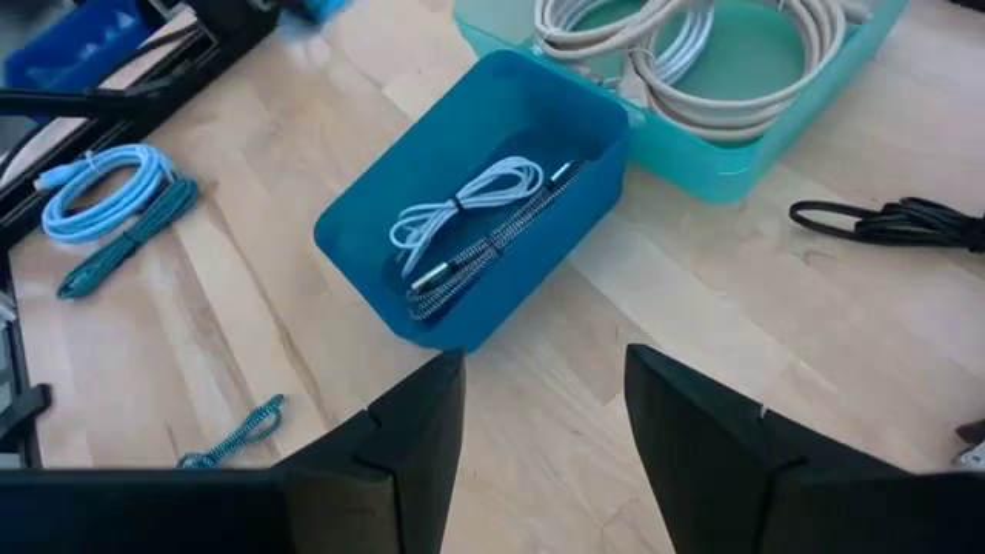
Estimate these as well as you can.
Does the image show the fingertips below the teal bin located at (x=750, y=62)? Yes.
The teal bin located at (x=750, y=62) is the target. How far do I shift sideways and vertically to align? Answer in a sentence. Depth aside, aligning with the teal bin located at (x=750, y=62) needs a move of 17.2 cm to the right and 7.6 cm up.
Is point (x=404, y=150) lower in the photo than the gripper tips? No.
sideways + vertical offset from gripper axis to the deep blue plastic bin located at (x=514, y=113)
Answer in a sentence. In gripper coordinates, pointing the fingers straight at the deep blue plastic bin located at (x=514, y=113) calls for a shift of 0.6 cm to the right and 4.0 cm up.
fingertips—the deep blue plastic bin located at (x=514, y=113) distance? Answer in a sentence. The separation between the fingertips and the deep blue plastic bin located at (x=514, y=113) measures 31.1 cm.
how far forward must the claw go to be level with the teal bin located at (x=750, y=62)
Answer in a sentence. The approach depth from the fingertips to the teal bin located at (x=750, y=62) is about 28.9 cm.
